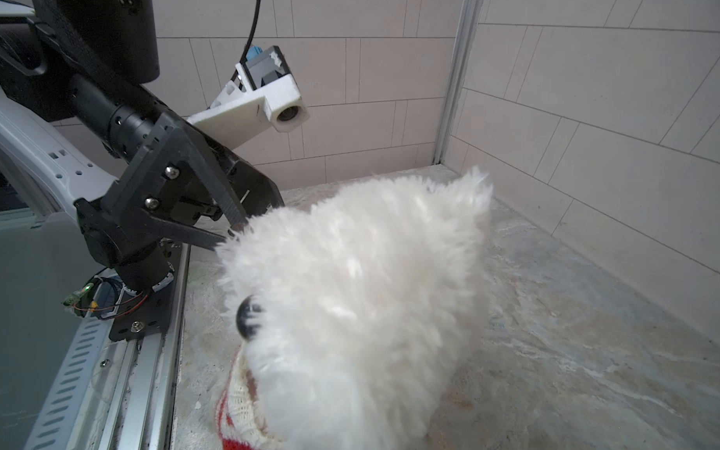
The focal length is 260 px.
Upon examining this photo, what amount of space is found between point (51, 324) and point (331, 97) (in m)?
0.67

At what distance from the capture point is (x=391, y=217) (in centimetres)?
7.7

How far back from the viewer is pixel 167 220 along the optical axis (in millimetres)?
149

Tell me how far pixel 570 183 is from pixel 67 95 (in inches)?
29.57

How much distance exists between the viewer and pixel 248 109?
196mm

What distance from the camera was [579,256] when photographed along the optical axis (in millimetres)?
536

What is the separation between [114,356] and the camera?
319 millimetres

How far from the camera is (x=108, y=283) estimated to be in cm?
40.3

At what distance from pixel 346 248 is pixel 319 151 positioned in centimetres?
72.0

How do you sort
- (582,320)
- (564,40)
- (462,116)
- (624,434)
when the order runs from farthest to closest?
(462,116) > (564,40) > (582,320) > (624,434)

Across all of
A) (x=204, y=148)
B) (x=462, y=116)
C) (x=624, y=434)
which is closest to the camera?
(x=204, y=148)

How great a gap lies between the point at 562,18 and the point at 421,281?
70.8 centimetres

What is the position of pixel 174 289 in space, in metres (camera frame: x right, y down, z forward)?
(-0.304, 0.098, 0.409)

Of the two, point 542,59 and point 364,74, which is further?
point 364,74

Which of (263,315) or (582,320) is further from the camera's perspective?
(582,320)

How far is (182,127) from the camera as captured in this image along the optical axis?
5.65 inches

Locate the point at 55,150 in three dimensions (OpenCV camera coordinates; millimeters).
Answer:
(-368, -85, 303)

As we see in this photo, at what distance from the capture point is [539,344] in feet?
1.24

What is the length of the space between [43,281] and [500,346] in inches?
28.84

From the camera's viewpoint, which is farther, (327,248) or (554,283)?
(554,283)

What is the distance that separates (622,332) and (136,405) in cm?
66.2

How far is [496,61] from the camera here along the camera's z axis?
26.93 inches

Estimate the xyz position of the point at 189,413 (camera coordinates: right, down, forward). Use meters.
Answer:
(-0.197, 0.203, 0.280)
